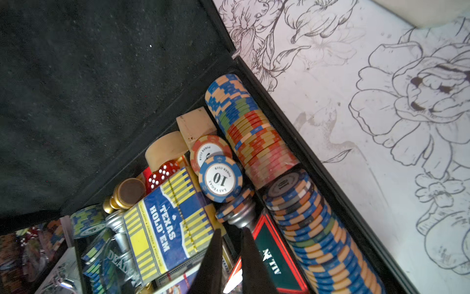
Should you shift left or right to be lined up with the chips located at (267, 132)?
right
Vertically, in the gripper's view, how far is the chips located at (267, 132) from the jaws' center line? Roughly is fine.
38 millimeters up
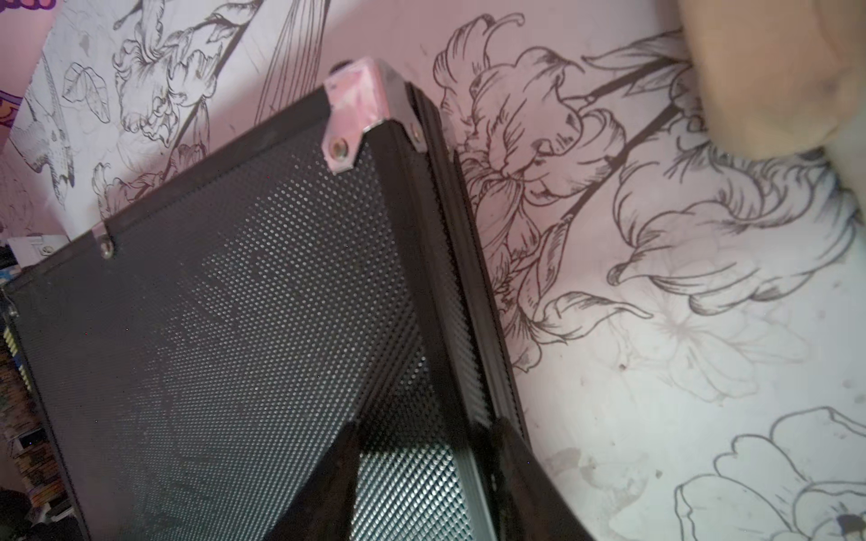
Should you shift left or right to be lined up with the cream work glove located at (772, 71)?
right
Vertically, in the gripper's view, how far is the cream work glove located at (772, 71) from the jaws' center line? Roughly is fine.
95 millimeters up
